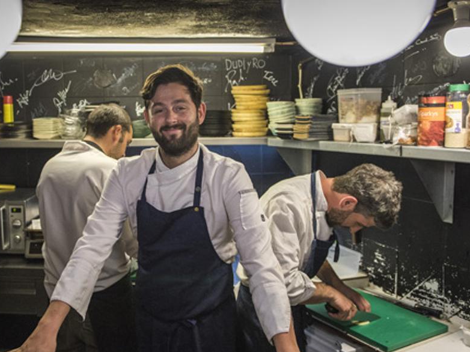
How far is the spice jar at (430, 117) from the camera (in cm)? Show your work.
Edge pixels: (432, 95), (430, 146)
Physical span ≈ 21.3 cm
Span in pixels = √((432 − 430)² + (146 − 95)²) = 51 px
Focal length ≈ 540 px
Depth = focal length × physical span / span in pixels = 540 × 21.3 / 51 = 225.5 cm
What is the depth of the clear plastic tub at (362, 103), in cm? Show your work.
Edge pixels: (337, 102), (381, 102)
Physical span ≈ 23.6 cm
Span in pixels = 381 − 337 = 44 px
Depth = focal length × physical span / span in pixels = 540 × 23.6 / 44 = 289.6 cm
